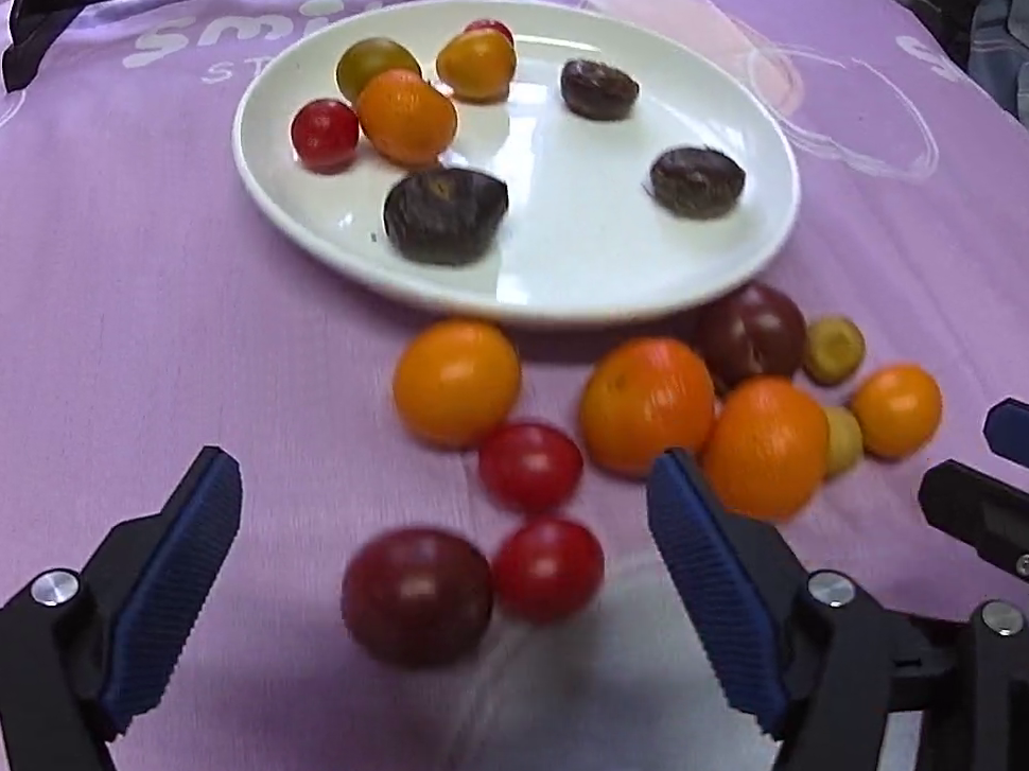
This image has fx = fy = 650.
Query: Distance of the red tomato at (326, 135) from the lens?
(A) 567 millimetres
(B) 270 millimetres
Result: B
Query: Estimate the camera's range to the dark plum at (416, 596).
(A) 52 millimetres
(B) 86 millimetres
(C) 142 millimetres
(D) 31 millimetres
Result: C
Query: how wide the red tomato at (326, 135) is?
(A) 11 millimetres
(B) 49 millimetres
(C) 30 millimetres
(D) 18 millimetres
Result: C
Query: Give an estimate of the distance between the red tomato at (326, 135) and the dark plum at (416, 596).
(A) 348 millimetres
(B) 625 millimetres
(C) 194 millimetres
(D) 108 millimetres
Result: C
